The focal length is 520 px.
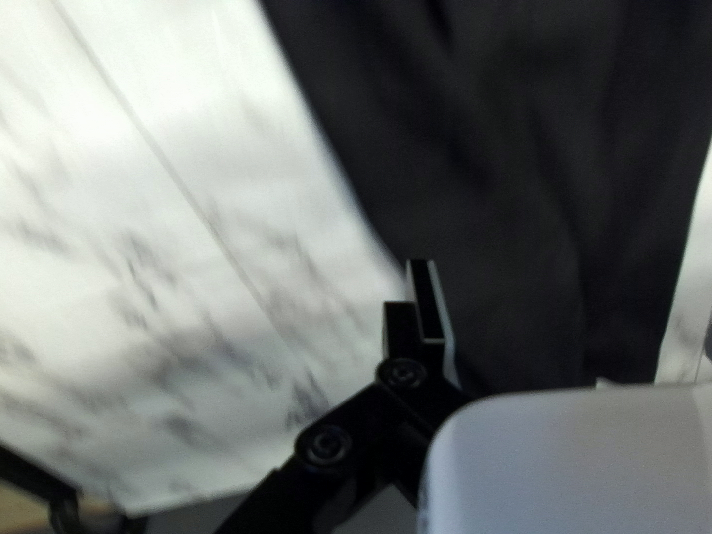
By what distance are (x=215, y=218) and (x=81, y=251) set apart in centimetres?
8.5

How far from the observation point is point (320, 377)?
417 millimetres

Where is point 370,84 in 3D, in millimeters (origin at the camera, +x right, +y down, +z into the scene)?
(6, -83, 238)

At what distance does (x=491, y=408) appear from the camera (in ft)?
0.26

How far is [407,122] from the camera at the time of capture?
252mm

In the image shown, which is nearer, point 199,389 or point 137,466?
point 199,389

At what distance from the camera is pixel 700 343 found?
42.4 cm

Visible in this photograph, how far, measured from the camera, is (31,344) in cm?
36.4

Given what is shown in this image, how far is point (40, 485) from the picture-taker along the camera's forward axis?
1.606ft

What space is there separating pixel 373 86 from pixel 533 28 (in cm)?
7.3

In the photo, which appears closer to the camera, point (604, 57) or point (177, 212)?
point (604, 57)

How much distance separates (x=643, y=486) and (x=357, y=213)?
24.9cm

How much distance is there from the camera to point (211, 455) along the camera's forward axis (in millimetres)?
490

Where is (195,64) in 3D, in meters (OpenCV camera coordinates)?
(-0.073, -0.093, 0.238)

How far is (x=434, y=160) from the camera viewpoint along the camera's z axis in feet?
0.88

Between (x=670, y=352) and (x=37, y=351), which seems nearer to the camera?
(x=37, y=351)

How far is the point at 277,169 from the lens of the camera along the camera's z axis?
0.28 meters

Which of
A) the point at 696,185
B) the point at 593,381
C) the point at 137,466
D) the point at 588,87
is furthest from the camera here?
the point at 137,466

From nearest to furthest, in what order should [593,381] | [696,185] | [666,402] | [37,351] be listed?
[666,402]
[696,185]
[37,351]
[593,381]

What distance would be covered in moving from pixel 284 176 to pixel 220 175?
0.03 m

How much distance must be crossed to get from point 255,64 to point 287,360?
9.00 inches

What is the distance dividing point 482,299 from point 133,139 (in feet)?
0.75

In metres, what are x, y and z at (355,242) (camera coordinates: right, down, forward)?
(0.000, -0.015, 0.321)
